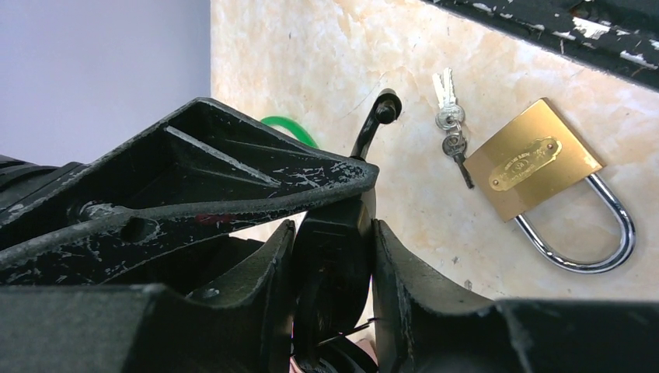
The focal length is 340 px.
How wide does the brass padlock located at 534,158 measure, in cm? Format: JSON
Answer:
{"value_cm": 6.2}
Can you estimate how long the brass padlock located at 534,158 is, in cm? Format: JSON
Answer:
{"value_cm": 9.9}
